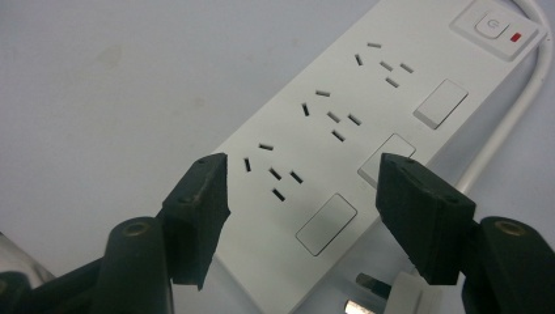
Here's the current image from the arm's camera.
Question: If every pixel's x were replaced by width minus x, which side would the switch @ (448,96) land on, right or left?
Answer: left

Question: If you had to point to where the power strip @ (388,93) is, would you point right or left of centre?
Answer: right

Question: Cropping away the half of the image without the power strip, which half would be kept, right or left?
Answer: right

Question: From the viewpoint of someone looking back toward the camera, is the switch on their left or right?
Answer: left

